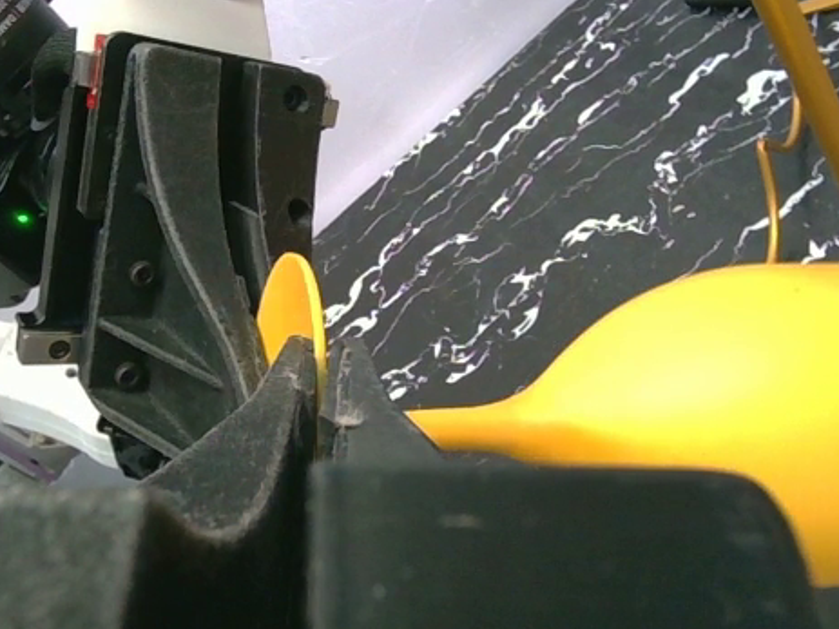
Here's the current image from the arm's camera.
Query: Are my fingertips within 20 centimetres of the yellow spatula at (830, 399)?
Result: Yes
